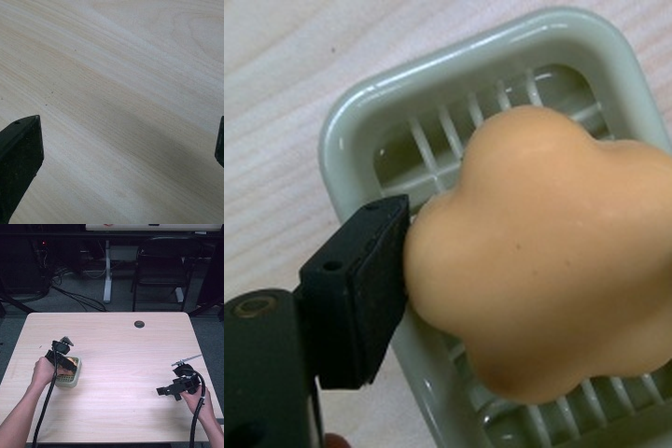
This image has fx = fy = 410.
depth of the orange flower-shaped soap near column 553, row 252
approx. 7.3 centimeters
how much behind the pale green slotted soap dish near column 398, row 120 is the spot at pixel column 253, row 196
approx. 2.2 centimeters
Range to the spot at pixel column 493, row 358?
approx. 8.2 centimeters
